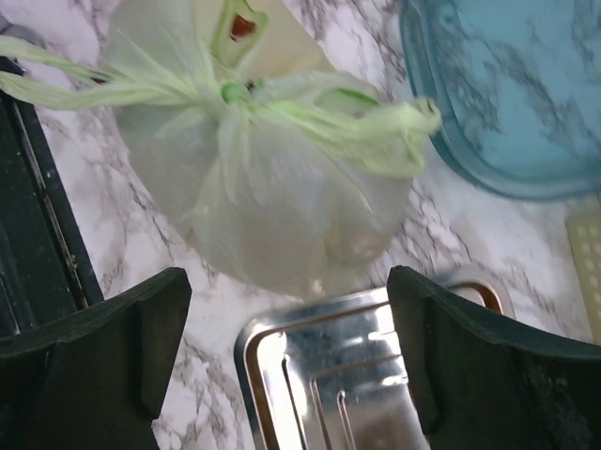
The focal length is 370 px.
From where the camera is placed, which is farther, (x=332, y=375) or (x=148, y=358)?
(x=332, y=375)

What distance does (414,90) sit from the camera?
0.940 ft

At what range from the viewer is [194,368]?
35.6cm

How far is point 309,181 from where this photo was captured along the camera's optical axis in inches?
7.99

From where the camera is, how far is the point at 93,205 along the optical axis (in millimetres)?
367

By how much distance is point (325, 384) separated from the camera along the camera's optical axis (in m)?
0.347

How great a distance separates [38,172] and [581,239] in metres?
0.527

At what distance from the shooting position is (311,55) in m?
0.274

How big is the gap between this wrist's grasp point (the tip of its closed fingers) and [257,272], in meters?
0.099

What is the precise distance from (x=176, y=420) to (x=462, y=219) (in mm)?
337

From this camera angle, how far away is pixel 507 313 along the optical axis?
0.331m

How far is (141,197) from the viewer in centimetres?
36.5

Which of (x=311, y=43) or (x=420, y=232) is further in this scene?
(x=420, y=232)

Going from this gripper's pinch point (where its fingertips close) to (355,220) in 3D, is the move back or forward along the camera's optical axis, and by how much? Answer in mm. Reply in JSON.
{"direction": "forward", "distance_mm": 77}

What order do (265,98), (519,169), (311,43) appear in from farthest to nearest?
(519,169)
(311,43)
(265,98)

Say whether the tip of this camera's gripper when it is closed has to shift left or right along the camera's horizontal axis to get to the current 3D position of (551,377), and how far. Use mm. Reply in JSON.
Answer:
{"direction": "right", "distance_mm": 42}

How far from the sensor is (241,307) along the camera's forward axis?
1.165ft

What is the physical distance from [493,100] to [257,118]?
25.4 cm

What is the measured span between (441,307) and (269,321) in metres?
0.266

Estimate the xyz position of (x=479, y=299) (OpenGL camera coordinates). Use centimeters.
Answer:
(16.4, -6.8, -34.1)

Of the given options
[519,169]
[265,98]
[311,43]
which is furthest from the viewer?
[519,169]

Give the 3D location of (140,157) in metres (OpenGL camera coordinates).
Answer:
(-0.122, 0.052, -0.276)

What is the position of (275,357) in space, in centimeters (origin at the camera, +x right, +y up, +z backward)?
(-2.6, -12.4, -34.9)

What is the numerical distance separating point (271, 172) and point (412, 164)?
98 millimetres

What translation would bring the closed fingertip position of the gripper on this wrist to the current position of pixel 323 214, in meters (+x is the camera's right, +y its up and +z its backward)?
(0.018, 0.027, -0.060)

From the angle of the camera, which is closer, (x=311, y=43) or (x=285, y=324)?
(x=311, y=43)
